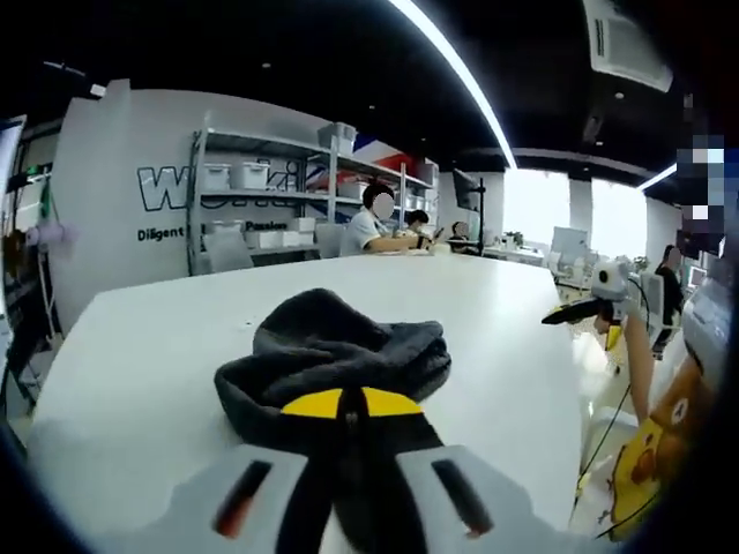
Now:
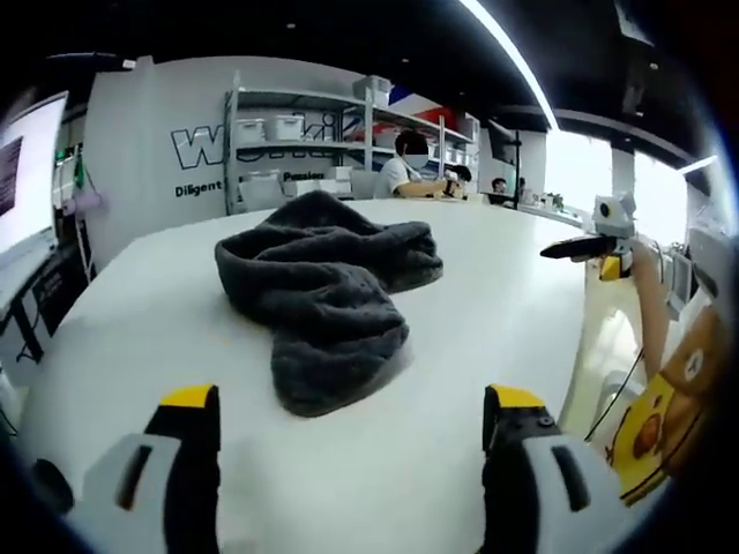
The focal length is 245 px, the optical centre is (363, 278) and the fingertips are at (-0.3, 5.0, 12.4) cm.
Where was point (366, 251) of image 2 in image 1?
[390, 372]
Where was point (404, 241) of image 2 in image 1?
[422, 351]
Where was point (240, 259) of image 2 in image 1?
[250, 396]
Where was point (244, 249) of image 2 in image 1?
[250, 380]
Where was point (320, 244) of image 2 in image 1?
[344, 374]
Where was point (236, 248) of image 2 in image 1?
[241, 379]
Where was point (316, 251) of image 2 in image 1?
[339, 381]
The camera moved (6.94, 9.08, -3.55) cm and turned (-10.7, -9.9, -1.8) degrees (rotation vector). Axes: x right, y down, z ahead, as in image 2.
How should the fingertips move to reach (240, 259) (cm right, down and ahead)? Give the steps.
Same point in image 1: (250, 396)
Lens distortion: too large to triangulate
Depth by eye ≈ 24.4 cm
Right of the camera ≈ -13.4 cm
Down from the camera ≈ -2.2 cm
Offset = (right, down, depth) - fingertips = (-13.4, -2.2, 24.4) - (-0.3, 5.0, 12.4) = (-13.1, -7.2, 12.0) cm
Between the fingers? no
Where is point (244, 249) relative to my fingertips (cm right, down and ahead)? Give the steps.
Same point in image 1: (250, 380)
Lens distortion: too large to triangulate
Depth by eye ≈ 28.1 cm
Right of the camera ≈ -15.0 cm
Down from the camera ≈ -3.7 cm
Offset = (right, down, depth) - fingertips = (-15.0, -3.7, 28.1) - (-0.3, 5.0, 12.4) = (-14.7, -8.7, 15.7) cm
Between the fingers? no
